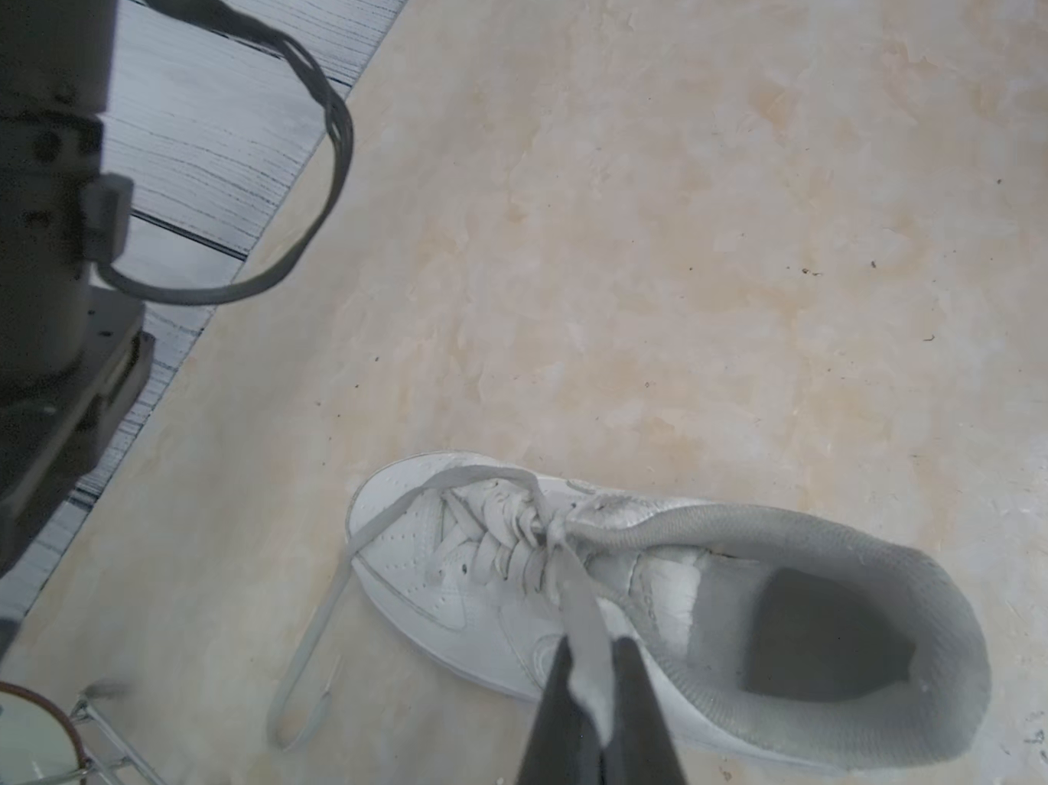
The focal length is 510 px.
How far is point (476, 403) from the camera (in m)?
0.330
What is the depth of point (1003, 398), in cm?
24.7
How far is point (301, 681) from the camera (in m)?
0.286
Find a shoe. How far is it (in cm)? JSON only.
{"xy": [480, 539], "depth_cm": 20.9}
